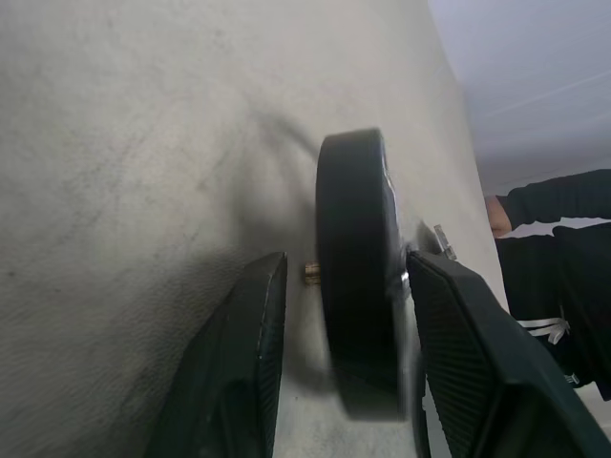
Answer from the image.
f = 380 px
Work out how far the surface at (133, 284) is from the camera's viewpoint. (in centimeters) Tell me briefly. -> The camera sees the surface at (133, 284) at a depth of 7.3 cm.
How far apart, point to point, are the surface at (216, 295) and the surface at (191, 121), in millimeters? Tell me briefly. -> distance from the surface at (216, 295) to the surface at (191, 121) is roughly 45 mm
